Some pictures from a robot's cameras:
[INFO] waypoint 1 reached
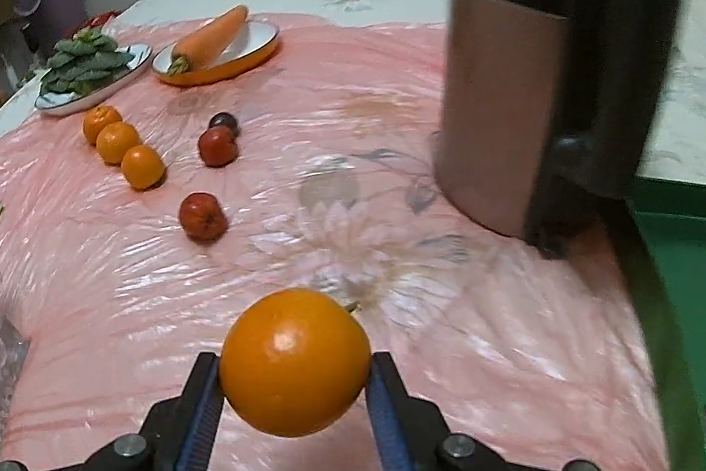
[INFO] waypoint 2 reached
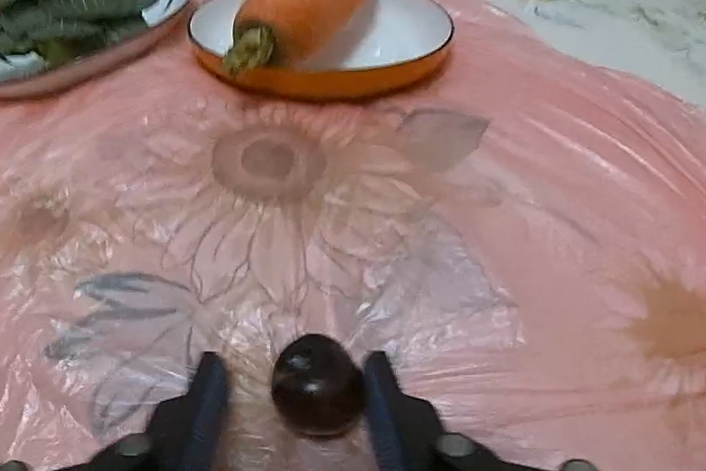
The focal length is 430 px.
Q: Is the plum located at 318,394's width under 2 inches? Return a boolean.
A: true
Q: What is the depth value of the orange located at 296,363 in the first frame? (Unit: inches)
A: approx. 3.9 inches
